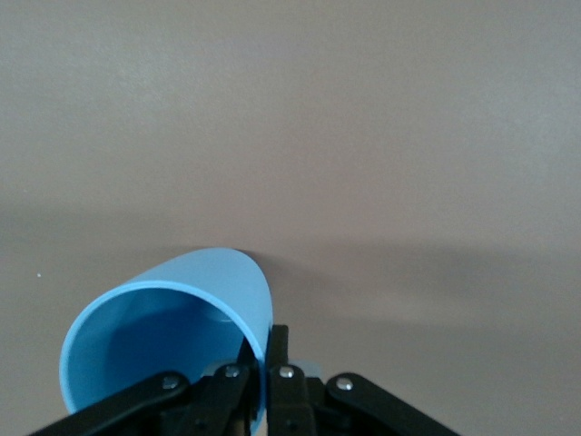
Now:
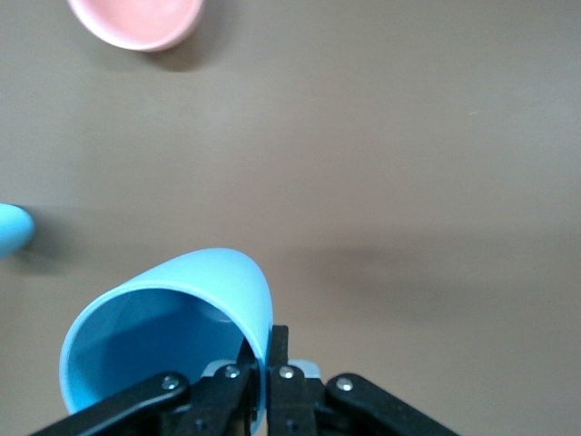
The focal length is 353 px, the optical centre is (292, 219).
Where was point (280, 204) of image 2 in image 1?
[99, 125]
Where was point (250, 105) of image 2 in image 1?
out of view
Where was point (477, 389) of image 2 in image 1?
out of view
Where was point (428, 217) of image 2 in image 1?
[381, 171]
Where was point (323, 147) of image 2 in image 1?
[183, 16]
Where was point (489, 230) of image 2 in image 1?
[497, 205]
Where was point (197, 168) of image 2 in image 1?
out of view
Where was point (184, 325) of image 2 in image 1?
moved
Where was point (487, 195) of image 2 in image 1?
[496, 136]
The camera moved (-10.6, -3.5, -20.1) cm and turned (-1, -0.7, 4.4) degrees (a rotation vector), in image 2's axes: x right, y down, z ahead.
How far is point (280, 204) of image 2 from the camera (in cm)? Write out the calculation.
Same point in image 1: (99, 125)
Lens distortion: small
Without the rotation = (99, 125) rotated by (1, 0.7, -4.4) degrees = (97, 134)
Disparity in x = 97 - 280 = -183 px
Pixels from centre = 97 - 292 = -195 px
Depth = (focal length * move right - pixels from centre * move ahead) / disparity = (353 * (-10.6) - (-195) * (-20.1)) / (-183) = (-3741.8 - 3919.5) / (-183) = -7661.3 / (-183) = 41.9 cm
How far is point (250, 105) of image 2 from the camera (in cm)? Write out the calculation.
Same point in image 1: out of view, so can't triangulate
Depth by eye: about 40.0 cm
